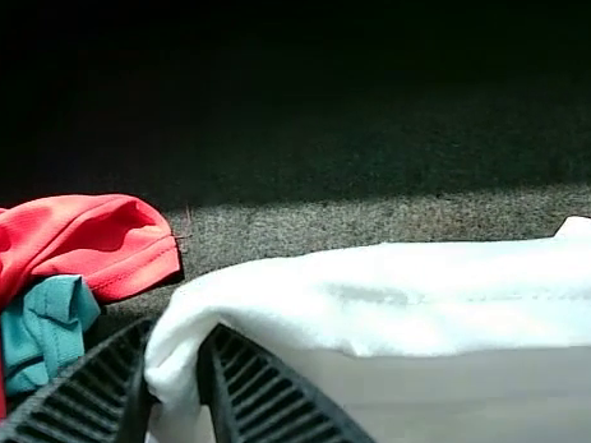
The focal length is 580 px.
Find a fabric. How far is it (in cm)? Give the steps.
Pixel: (44, 323)
Opposite edges: (3, 358), (95, 299)
Size in the image = sqrt((95 - 3)**2 + (358 - 299)**2) = 109 px
Physical size ~ 4.8 cm
Distance = focal length * physical size / size in the image = 580 * 4.8 / 109 = 25.5 cm
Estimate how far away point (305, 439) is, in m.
0.088
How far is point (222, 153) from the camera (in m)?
0.304
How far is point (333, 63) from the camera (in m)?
0.309
